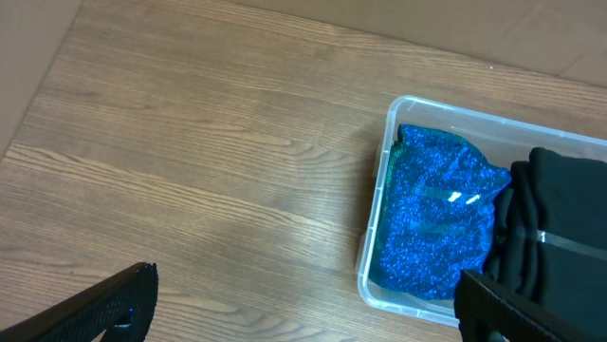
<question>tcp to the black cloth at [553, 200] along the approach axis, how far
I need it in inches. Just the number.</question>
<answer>10.1</answer>
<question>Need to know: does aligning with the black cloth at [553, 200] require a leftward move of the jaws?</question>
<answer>No</answer>
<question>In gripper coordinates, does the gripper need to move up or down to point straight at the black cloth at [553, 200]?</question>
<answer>down</answer>
